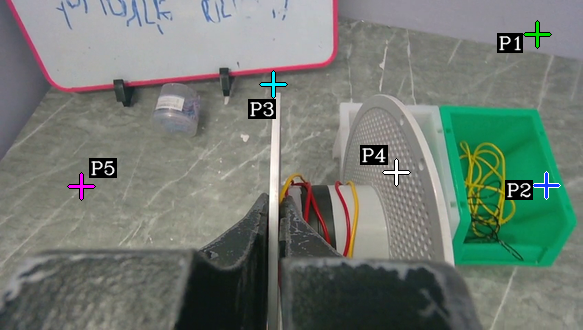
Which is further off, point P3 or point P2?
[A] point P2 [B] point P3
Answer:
[B] point P3
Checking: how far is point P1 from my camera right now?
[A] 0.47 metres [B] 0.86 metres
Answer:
[A] 0.47 metres
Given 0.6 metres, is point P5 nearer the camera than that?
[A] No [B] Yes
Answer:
[B] Yes
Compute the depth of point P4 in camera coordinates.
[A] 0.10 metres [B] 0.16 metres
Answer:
[B] 0.16 metres
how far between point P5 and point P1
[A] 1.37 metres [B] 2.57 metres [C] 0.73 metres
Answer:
[C] 0.73 metres
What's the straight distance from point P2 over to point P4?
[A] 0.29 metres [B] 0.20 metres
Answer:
[A] 0.29 metres
